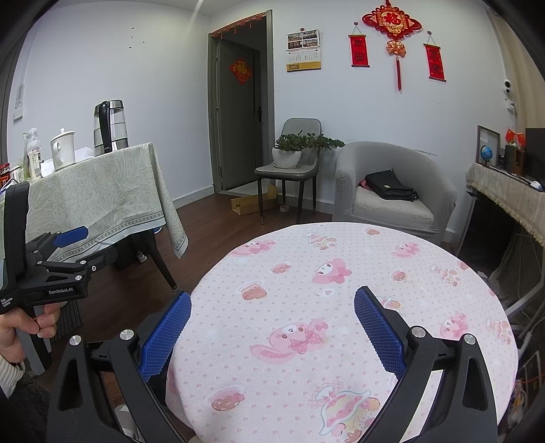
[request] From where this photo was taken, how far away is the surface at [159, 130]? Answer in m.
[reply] Depth: 1.633 m.
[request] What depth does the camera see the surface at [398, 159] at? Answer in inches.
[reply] Its depth is about 48.3 in.
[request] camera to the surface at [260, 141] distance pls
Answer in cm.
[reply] About 284.4 cm from the camera.
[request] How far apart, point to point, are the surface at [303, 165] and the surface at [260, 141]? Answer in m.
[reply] Close to 1.560 m.
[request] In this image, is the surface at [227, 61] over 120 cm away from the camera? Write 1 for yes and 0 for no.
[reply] 1
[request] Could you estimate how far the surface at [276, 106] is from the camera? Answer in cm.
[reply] Looks like 165.2 cm.
